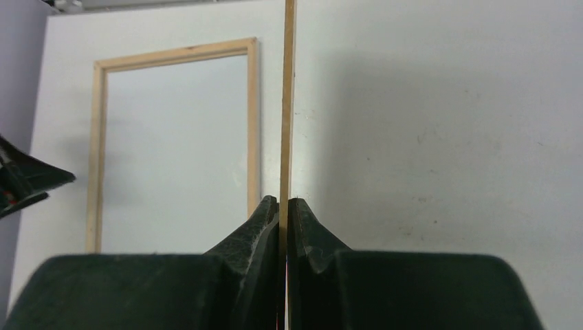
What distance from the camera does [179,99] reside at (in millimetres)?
550

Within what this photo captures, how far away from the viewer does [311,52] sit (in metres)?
0.499

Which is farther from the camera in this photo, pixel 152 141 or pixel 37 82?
pixel 37 82

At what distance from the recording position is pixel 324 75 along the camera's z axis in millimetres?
489

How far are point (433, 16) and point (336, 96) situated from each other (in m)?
0.190

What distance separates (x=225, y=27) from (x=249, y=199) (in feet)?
1.034

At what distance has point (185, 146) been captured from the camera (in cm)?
53.8

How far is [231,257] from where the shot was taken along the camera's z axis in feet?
0.241

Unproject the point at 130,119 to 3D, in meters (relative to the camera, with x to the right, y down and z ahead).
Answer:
(-0.305, -0.088, 0.572)

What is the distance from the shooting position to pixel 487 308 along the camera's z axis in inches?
1.15

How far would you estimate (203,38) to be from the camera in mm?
551

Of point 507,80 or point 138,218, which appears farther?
point 138,218

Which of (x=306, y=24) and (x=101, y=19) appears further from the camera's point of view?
(x=101, y=19)

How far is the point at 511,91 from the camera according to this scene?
0.421m

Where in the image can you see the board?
[289,103]

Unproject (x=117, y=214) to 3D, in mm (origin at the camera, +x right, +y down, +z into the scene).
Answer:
(-326, 94, 561)

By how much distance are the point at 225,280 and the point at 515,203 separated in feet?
1.601

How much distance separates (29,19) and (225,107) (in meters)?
0.520
